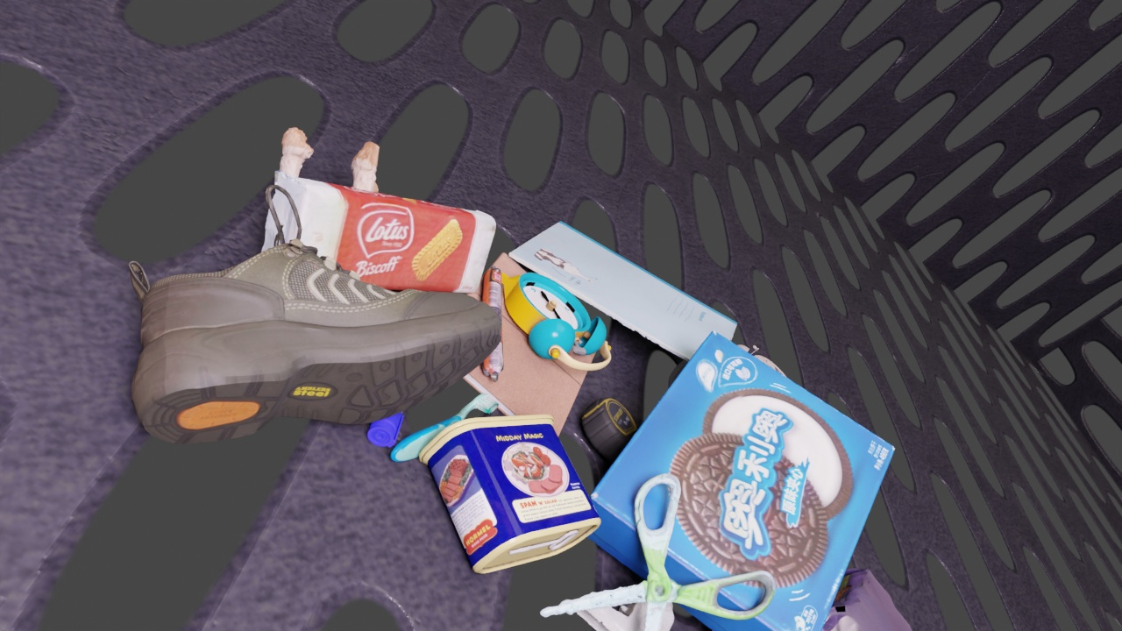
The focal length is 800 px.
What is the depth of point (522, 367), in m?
0.765
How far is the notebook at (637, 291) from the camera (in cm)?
91.1
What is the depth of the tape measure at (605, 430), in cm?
74.2
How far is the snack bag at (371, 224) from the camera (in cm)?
65.6
